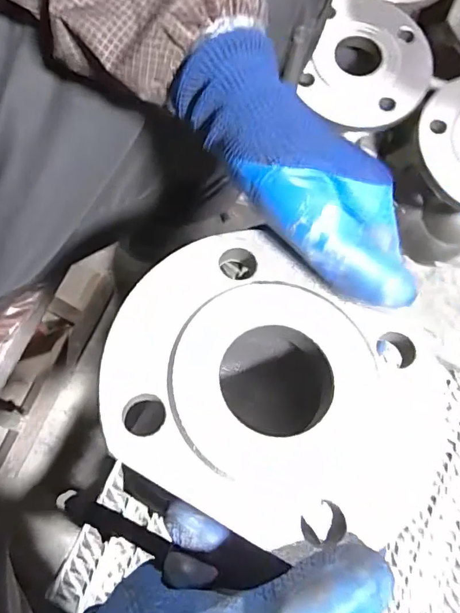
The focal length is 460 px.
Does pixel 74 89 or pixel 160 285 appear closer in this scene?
pixel 160 285

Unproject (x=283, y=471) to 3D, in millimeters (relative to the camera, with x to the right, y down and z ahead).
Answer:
(23, 71, 199)

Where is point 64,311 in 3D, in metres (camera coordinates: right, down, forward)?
(-0.241, 0.007, 0.654)

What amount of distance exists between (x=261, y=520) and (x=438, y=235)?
47.5 centimetres

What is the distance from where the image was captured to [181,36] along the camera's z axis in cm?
21.7

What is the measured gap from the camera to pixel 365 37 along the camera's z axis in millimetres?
509

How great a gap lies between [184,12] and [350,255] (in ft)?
0.438

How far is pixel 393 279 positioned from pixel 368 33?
416 mm

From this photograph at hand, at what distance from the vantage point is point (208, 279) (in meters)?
0.230

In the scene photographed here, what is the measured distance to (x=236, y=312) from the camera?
22.4cm

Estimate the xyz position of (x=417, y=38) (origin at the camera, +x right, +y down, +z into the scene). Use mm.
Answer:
(203, -292, 514)

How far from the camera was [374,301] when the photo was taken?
21.5cm

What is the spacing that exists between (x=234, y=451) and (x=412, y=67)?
484mm

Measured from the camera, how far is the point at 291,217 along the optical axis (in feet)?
0.692

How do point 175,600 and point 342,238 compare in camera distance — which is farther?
point 342,238

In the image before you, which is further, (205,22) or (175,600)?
(205,22)

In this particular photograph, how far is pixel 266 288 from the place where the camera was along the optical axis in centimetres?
23.0

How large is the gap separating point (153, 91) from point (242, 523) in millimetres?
215

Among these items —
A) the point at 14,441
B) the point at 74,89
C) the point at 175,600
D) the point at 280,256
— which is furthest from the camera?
the point at 14,441

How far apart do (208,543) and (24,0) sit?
29.6cm

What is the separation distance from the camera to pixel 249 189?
22.0cm

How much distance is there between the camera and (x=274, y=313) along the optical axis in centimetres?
22.6

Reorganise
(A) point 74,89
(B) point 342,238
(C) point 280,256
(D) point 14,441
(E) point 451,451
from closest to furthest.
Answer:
(B) point 342,238 < (C) point 280,256 < (A) point 74,89 < (E) point 451,451 < (D) point 14,441
